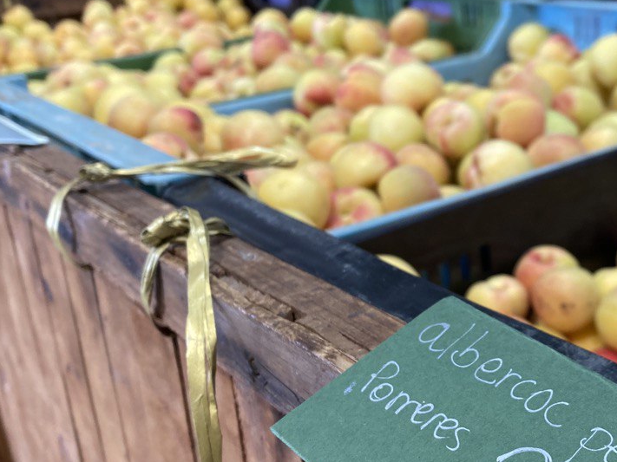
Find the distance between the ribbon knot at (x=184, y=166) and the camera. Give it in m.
0.58 m
